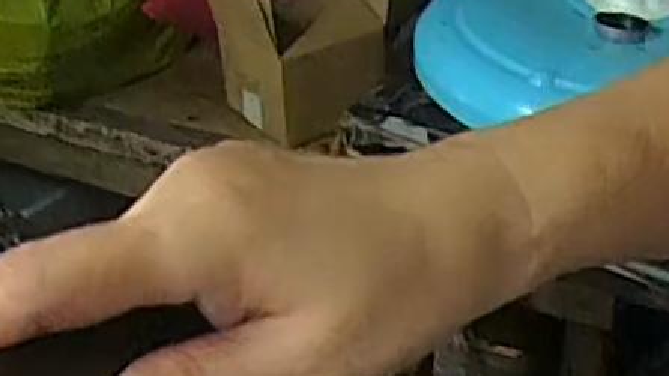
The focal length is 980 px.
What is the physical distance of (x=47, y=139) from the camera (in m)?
1.195

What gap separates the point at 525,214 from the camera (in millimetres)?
249

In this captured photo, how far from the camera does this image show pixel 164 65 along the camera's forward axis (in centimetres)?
117.4

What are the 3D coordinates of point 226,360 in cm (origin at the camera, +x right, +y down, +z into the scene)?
(-2.4, 3.8, 22.0)

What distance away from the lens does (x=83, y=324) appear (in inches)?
8.42

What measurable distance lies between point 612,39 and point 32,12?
24.95 inches

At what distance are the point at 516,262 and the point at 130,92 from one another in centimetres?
97.7

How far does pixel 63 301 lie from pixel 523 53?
0.543m

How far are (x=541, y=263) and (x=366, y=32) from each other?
78.7 centimetres

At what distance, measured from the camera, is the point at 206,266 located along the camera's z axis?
0.704 ft

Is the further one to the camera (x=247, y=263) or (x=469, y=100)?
(x=469, y=100)

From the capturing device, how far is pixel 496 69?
0.701 metres

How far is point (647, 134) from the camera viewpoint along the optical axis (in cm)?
27.7

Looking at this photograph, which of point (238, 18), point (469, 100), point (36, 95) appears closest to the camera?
point (469, 100)

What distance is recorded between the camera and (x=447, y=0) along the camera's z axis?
78.7cm

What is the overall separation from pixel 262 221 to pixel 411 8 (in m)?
1.369

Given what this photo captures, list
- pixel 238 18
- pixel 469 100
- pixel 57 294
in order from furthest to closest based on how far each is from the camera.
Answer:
pixel 238 18 → pixel 469 100 → pixel 57 294

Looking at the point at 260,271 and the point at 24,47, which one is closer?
the point at 260,271

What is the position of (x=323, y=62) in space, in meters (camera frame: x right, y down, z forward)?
(-0.011, -0.132, 1.028)

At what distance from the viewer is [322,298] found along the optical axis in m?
0.222

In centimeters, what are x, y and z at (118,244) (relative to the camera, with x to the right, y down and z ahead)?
(-4.6, 1.2, 21.2)

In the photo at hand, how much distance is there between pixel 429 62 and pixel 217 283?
54.3 centimetres
